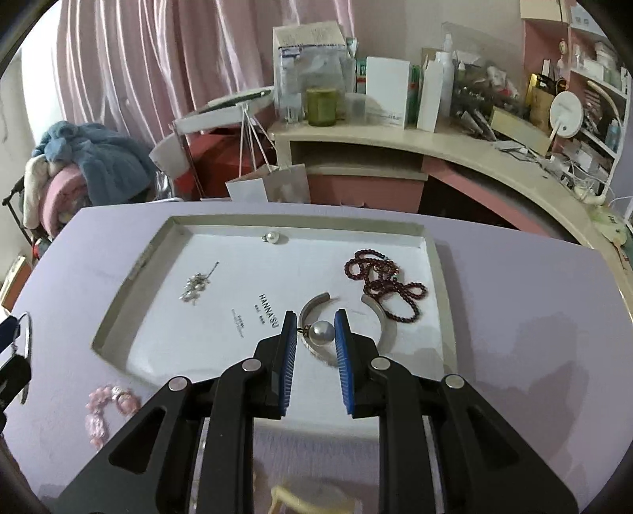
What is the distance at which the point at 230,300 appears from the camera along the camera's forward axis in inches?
8.30

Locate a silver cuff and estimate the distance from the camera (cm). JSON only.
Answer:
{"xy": [381, 320], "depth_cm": 18.5}

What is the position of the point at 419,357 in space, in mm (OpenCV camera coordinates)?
(79, 77, 163)

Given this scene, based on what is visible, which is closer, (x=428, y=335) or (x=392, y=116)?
(x=428, y=335)

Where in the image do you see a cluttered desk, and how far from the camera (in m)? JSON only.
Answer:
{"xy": [435, 142], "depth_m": 0.491}

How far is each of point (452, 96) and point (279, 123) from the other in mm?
563

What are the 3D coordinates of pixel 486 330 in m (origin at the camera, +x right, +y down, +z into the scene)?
(0.151, 0.065, 0.171)

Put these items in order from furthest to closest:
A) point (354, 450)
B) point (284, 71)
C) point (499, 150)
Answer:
point (499, 150), point (284, 71), point (354, 450)

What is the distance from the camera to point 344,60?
464mm

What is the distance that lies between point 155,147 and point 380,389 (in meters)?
0.678

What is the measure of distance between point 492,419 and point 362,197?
0.635 m

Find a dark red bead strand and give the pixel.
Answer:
(379, 276)

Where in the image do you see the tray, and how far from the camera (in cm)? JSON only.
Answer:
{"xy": [118, 312], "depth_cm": 18.3}

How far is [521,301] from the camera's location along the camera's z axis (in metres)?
0.183

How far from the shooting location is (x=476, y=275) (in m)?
0.212

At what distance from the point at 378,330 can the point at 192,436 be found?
15.8 centimetres

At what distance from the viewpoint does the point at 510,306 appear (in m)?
0.182

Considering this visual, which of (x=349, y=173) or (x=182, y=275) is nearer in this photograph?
(x=182, y=275)

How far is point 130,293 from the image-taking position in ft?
0.660

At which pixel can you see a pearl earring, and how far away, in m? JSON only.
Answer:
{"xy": [320, 334], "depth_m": 0.122}

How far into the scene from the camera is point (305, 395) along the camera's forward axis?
0.497 feet

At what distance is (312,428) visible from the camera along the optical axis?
135 millimetres
